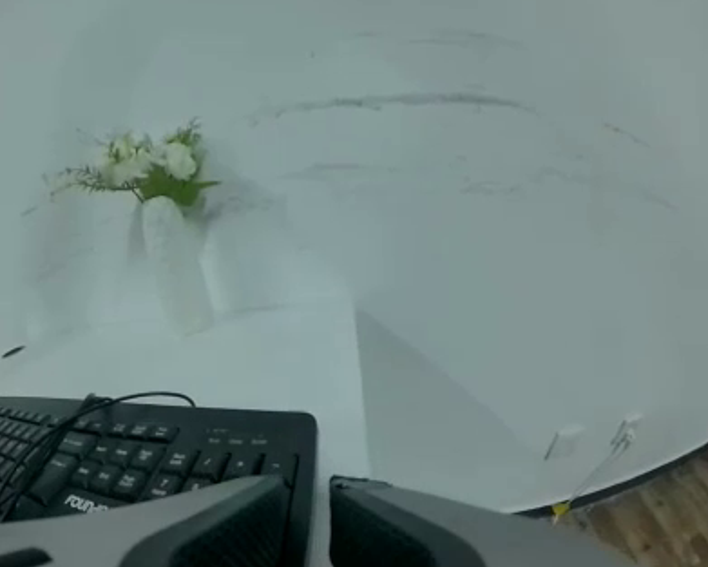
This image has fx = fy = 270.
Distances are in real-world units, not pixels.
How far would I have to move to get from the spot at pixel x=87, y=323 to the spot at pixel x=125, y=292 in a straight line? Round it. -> 16 cm
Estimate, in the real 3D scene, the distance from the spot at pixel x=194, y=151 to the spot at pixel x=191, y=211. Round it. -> 10 cm
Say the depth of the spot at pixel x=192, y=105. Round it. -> 38 cm
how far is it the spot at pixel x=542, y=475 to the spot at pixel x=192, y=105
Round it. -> 110 cm
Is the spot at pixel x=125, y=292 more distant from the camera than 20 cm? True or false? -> true
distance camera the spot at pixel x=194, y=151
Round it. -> 39 cm
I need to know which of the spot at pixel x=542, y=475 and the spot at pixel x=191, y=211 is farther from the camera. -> the spot at pixel x=542, y=475
